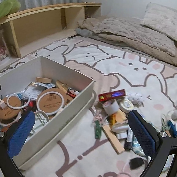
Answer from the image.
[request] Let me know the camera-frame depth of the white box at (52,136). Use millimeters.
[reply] approx. 233 mm
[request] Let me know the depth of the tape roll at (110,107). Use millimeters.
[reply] approx. 300 mm
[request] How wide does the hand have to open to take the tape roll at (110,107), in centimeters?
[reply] approx. 4.4 cm
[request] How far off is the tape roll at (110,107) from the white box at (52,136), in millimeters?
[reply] approx. 176 mm
